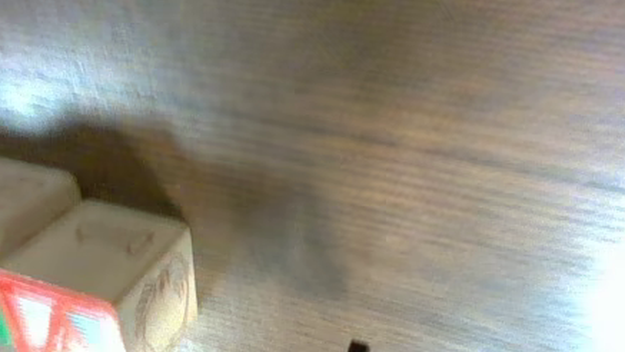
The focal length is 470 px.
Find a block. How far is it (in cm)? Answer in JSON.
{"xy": [112, 255], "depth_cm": 9.9}
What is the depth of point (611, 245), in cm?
8.2
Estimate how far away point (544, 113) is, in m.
0.074
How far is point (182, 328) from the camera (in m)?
0.117
